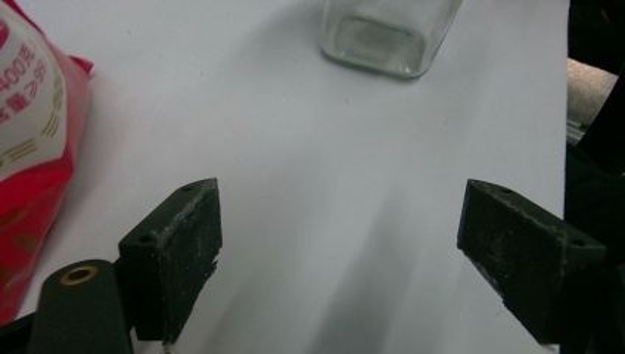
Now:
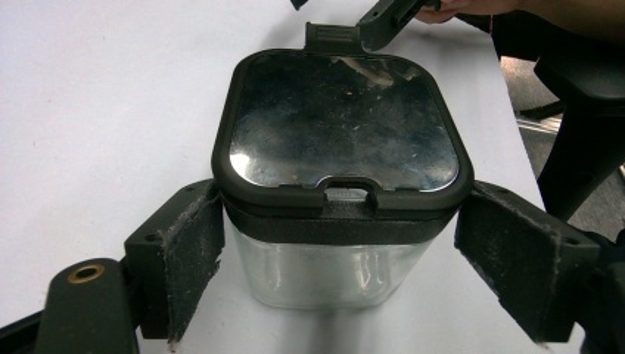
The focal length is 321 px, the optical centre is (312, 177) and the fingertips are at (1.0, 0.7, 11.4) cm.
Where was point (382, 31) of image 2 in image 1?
out of view
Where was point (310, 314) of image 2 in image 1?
[358, 72]
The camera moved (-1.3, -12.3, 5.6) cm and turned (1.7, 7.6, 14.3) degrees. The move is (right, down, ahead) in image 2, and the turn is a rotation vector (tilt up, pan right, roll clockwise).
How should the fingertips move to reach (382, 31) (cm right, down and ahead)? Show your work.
In image 1: out of view, so can't triangulate
Depth by eye ≈ 24.3 cm
Right of the camera = (x - centre x) * depth / focal length = (382 - 312) * 24.3 / 321 = 5.3 cm
Down from the camera = (y - centre y) * depth / focal length = (31 - 177) * 24.3 / 321 = -11.1 cm
From the fingertips = (right, down, depth) - fingertips = (5.3, -11.1, 24.3) - (1.0, 0.7, 11.4) = (4.3, -11.8, 12.9) cm
Would the fingertips close on that exact spot? no
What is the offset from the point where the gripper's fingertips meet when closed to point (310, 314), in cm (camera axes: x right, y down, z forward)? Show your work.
In image 1: (358, 72)
Lens distortion: small
Corrected for the turn = (358, 72) rotated by (-1.7, -7.6, -14.3) degrees = (290, 80)
Disparity in y = 80 - 314 = -234 px
Pixels from centre = 80 - 177 = -97 px
Depth = (focal length * move down - pixels from centre * move ahead) / disparity = (321 * (-12.3) - (-97) * 5.6) / (-234) = (-3948.3 - (-543.2)) / (-234) = -3405.1 / (-234) = 14.6 cm
Right of the camera = (x - centre x) * depth / focal length = (310 - 312) * 14.6 / 321 = -0.1 cm
Down from the camera = (y - centre y) * depth / focal length = (314 - 177) * 14.6 / 321 = 6.2 cm
From the fingertips = (right, down, depth) - fingertips = (-0.1, 6.2, 14.6) - (1.0, 0.7, 11.4) = (-1.1, 5.5, 3.2) cm
Would the fingertips close on that exact spot? no
